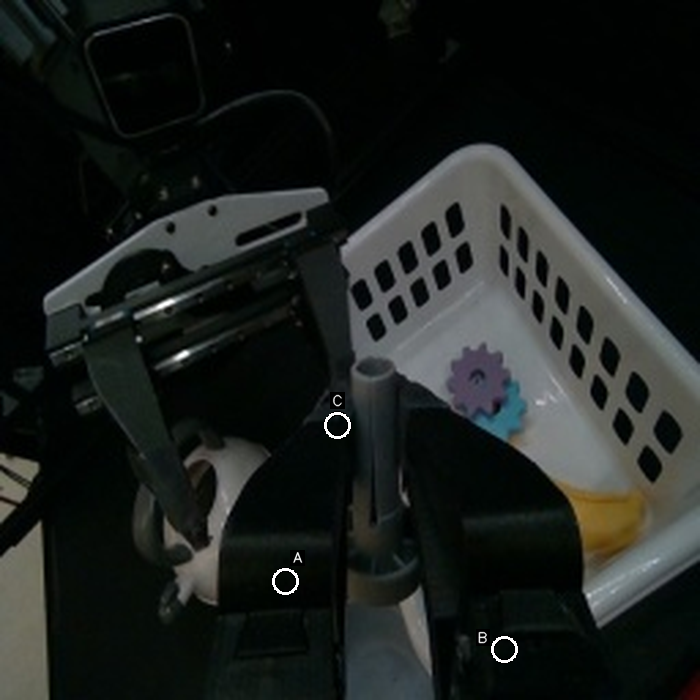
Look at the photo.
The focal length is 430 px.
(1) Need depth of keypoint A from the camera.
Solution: Close to 2.8 in.
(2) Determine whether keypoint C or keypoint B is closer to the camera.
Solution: Keypoint B is in front.
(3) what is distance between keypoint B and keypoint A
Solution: Roughly 1.4 in in a straight line.
